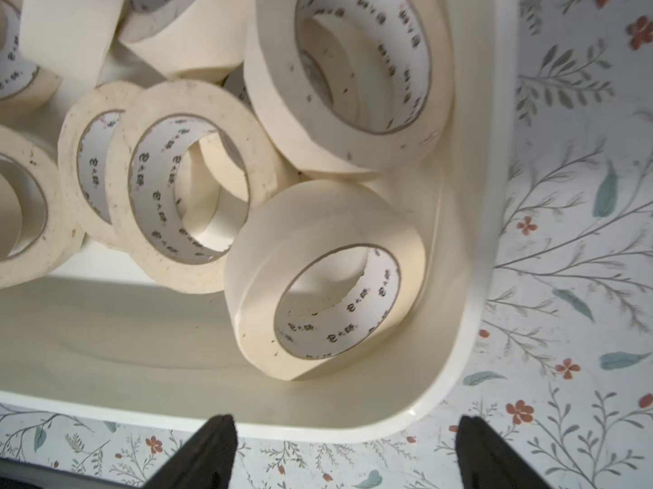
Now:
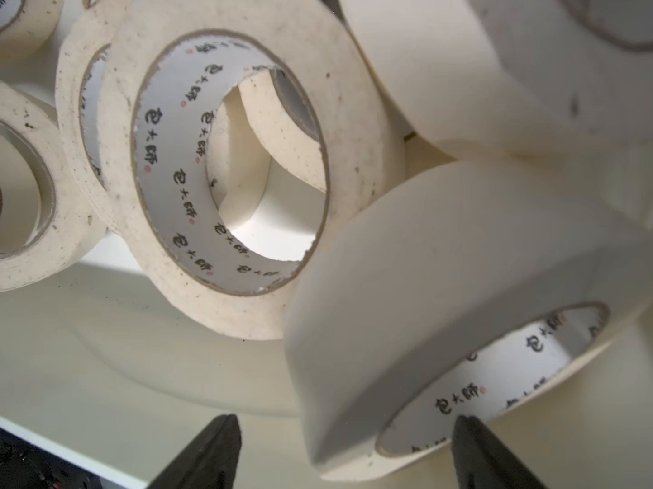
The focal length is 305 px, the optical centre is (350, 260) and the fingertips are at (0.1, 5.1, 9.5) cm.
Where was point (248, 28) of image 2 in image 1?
[205, 114]
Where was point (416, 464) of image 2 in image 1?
[317, 374]
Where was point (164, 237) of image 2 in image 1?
[146, 231]
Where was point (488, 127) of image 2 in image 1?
[322, 164]
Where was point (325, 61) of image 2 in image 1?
[246, 132]
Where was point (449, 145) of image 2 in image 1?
[311, 173]
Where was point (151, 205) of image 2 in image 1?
[138, 211]
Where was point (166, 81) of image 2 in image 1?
[154, 137]
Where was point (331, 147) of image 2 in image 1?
[250, 174]
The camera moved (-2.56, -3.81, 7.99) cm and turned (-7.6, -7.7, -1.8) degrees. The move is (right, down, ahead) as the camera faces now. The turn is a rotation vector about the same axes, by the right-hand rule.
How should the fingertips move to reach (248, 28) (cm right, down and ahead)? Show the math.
Same point in image 1: (205, 114)
Lens distortion: small, but non-square pixels can throw off triangulation
Depth ≈ 9.3 cm
Right of the camera ≈ -3.1 cm
Down from the camera ≈ -6.6 cm
From the fingertips = (right, down, depth) − fingertips = (-3.1, -6.6, 9.3) − (0.1, 5.1, 9.5) = (-3.2, -11.7, -0.2) cm
Would the fingertips close on that exact spot? no
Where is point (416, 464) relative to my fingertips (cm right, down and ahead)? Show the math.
Same point in image 1: (317, 374)
Lens distortion: small
Corrected for the turn = (317, 374) rotated by (7.6, 7.7, 1.8) degrees = (356, 329)
Parallax in y = 329 − 464 = -135 px
Pixels from centre = 329 − 260 = 69 px
Depth = (focal length × move down − pixels from centre × move ahead) ÷ parallax = (305 × (-3.81) − 69 × 7.99) ÷ (-135) = (-1162.05 − 551.31) ÷ (-135) = -1713.36 ÷ (-135) = 12.7 cm
Right of the camera ≈ 2.8 cm
Down from the camera ≈ 8.0 cm
From the fingertips = (right, down, depth) − fingertips = (2.8, 8.0, 12.7) − (0.1, 5.1, 9.5) = (2.7, 2.9, 3.2) cm
Would the fingertips close on that exact spot? no
